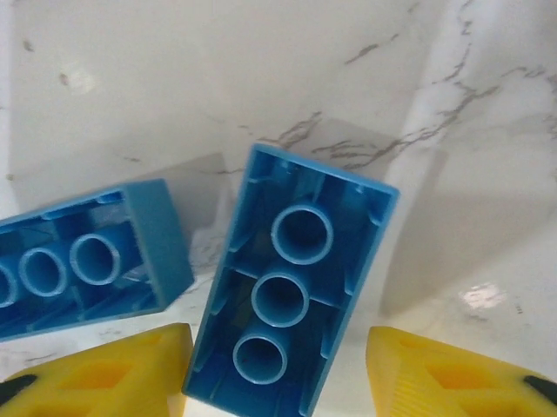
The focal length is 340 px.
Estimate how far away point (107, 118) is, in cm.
10.1
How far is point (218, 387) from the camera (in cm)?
8.6
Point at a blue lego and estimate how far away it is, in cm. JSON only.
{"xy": [310, 221], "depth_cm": 8.5}
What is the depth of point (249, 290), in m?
0.093
